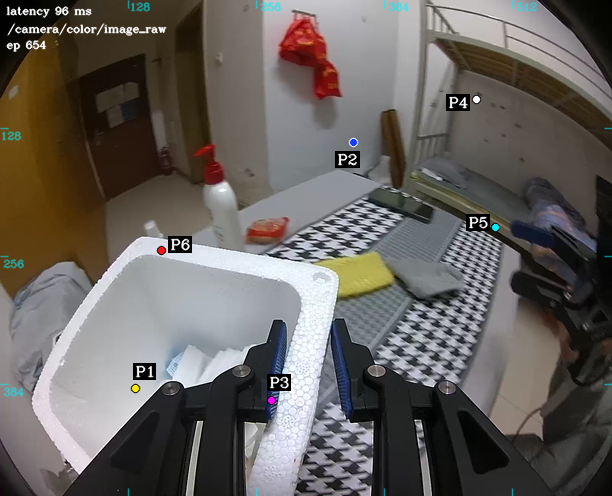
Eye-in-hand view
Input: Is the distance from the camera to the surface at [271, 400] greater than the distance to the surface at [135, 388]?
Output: no
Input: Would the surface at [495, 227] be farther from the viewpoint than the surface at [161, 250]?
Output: yes
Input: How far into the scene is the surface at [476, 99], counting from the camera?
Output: Close to 128.5 cm.
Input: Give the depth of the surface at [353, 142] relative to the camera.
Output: 180.6 cm, roughly.
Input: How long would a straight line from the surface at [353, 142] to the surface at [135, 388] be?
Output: Approximately 210.5 cm.
